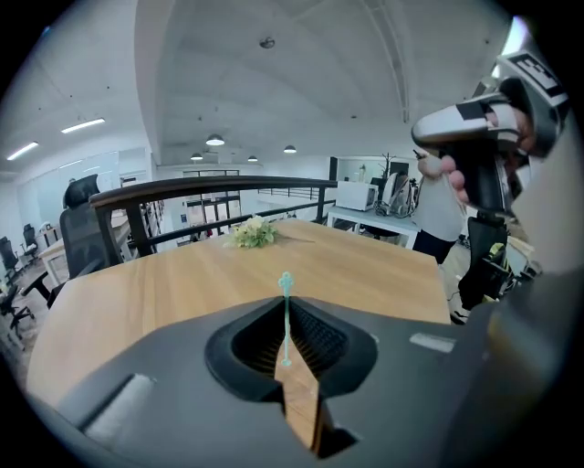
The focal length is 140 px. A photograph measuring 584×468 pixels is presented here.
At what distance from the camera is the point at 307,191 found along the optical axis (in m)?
6.888

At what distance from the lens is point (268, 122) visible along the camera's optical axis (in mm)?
4701

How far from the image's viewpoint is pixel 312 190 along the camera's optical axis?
21.603 ft

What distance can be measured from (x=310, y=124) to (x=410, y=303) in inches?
267.79

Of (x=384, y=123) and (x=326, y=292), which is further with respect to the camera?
(x=384, y=123)

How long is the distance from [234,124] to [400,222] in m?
6.272

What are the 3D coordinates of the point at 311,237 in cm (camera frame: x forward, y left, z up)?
(60.3, -9.9, -2.1)

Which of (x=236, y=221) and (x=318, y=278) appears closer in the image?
(x=318, y=278)

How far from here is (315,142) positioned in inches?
222.49

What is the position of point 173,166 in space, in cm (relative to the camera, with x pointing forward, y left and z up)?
(468.5, 510.0, 290.8)

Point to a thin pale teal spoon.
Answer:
(286, 285)

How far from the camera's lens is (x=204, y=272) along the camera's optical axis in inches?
13.72

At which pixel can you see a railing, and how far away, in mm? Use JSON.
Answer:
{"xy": [214, 186], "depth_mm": 601}

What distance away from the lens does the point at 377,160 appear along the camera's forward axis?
517.3 cm

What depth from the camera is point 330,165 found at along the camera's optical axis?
6112mm

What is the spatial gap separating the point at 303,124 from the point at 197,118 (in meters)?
4.144

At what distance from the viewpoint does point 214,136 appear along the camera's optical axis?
3.140 meters

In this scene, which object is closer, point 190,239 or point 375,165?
point 375,165

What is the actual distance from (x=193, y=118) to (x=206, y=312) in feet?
19.359
